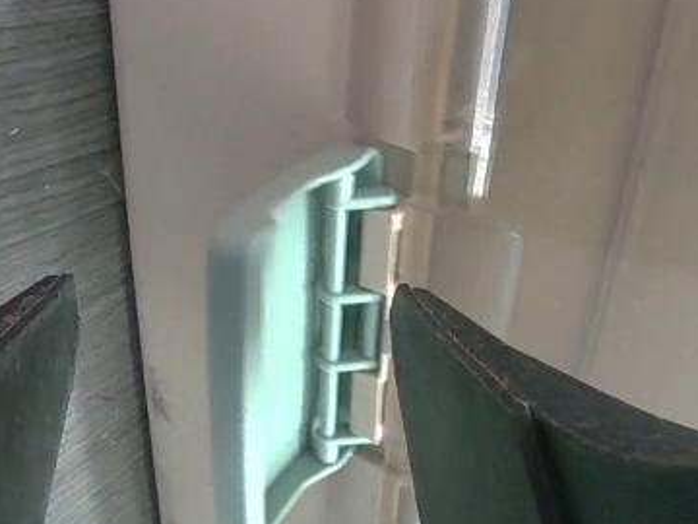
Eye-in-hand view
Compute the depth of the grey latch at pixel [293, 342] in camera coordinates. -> 7.1 inches
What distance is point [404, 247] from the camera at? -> 6.9 inches
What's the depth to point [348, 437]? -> 7.9 inches
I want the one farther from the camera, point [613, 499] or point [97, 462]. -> point [97, 462]
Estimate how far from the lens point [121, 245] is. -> 9.9 inches
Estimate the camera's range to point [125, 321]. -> 10.5 inches
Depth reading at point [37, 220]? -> 8.4 inches
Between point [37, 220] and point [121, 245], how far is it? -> 1.6 inches
